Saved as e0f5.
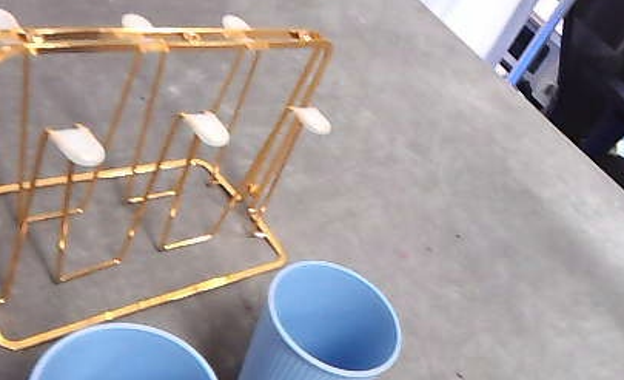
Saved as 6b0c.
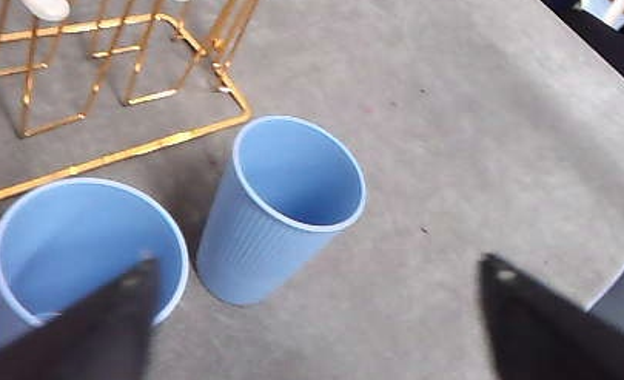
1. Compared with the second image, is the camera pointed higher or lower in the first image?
higher
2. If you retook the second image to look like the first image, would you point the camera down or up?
up
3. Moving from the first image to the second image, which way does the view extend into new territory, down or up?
down
